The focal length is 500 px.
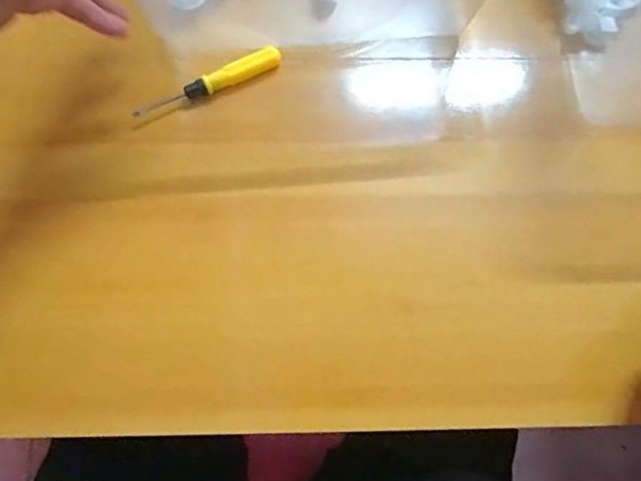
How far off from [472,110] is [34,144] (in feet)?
1.192

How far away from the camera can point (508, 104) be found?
43.2 cm

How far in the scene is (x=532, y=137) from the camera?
427mm

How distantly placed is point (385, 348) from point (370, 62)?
0.240 meters

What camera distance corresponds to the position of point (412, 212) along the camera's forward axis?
0.390 m

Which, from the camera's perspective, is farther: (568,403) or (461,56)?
(461,56)

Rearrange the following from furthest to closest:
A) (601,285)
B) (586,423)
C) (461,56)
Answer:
(461,56), (601,285), (586,423)

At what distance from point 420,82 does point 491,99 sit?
0.064 meters

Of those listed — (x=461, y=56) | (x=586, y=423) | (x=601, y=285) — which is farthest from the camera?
(x=461, y=56)

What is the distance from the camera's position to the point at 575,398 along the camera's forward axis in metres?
0.361

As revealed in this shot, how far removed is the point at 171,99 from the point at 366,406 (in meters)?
0.286

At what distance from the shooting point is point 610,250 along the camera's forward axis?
39.9 cm

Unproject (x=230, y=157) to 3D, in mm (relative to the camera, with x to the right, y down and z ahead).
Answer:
(-74, -69, 416)

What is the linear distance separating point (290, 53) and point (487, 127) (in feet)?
0.593

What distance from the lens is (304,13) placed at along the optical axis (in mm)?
439

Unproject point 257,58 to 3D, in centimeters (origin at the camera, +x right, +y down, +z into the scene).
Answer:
(-5.2, -15.2, 41.4)

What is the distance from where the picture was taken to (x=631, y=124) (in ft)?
1.395

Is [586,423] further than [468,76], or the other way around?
[468,76]

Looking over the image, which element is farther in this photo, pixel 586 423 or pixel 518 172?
pixel 518 172

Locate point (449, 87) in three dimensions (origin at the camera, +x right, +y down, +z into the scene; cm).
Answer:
(11.3, -13.4, 43.2)

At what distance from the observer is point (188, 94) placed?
41.2 cm

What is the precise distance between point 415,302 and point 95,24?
0.303 metres

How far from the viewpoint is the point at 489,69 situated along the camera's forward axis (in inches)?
17.08
